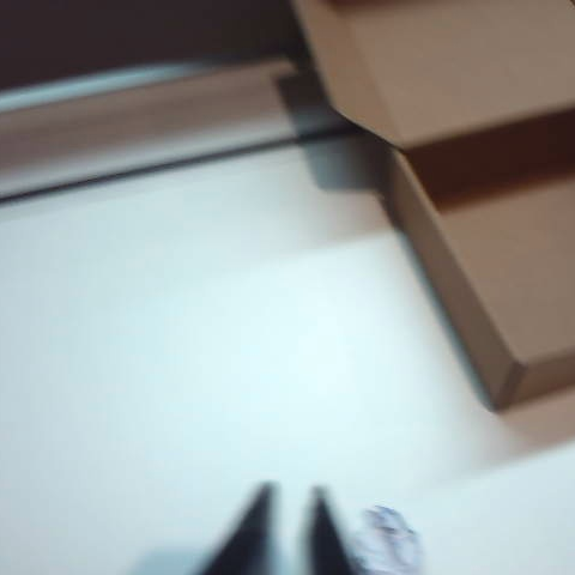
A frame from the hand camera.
distance, fingertips to the paper box located at [556, 200] ... 391 millimetres
